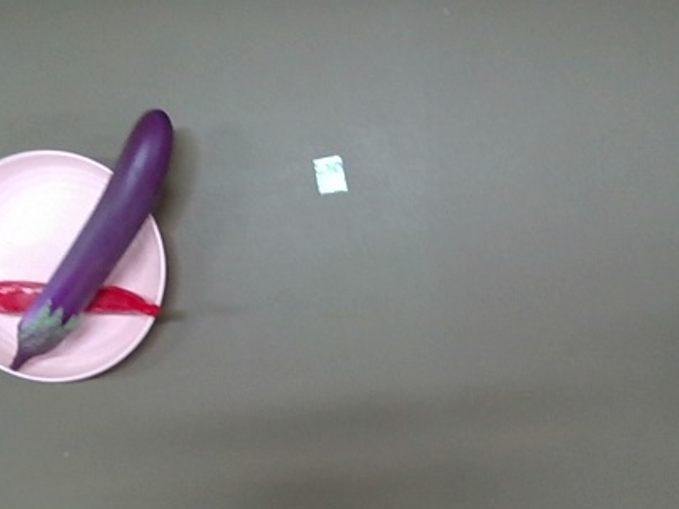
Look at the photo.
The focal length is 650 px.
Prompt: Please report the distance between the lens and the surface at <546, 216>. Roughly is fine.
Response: 57 centimeters.

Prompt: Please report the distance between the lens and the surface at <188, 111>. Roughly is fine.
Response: 58 centimeters.

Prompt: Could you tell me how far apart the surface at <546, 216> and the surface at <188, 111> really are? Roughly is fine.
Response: 33 centimeters.

